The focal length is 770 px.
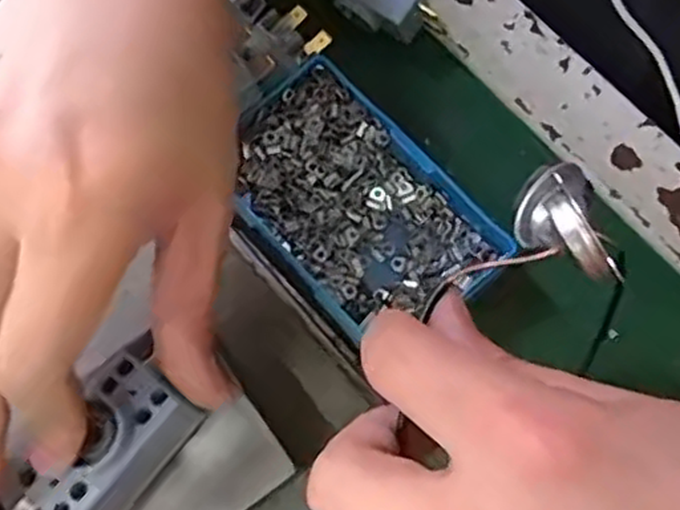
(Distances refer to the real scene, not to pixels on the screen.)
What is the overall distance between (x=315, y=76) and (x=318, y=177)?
1.62 inches

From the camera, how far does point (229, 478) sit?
242 millimetres

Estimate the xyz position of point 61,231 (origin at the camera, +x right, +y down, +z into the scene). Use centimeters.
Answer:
(-6.4, -0.5, 18.1)

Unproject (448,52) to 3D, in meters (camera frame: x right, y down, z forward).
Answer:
(0.047, -0.088, 0.335)

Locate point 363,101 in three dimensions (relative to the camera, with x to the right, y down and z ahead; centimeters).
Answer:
(0.9, -6.2, 31.3)

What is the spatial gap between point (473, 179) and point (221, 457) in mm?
154

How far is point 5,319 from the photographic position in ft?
0.601

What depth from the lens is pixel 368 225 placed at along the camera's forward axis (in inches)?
12.40

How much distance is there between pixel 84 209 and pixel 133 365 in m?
0.067

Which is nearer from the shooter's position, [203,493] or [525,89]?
[203,493]

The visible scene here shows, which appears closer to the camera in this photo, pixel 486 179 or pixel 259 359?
pixel 259 359

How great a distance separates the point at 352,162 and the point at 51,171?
152 mm

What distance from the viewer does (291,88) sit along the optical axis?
1.034 ft

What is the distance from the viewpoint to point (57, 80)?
18.8 centimetres

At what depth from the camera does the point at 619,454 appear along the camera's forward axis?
0.137 metres

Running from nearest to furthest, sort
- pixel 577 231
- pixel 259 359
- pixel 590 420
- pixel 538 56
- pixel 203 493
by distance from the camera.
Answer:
pixel 590 420
pixel 577 231
pixel 203 493
pixel 259 359
pixel 538 56

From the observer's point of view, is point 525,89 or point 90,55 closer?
point 90,55

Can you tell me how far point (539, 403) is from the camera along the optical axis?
0.144 metres

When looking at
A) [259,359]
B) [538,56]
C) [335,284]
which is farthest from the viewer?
[538,56]

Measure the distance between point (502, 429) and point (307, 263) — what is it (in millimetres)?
169

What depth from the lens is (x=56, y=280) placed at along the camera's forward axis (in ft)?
0.596

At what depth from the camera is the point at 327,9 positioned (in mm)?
335
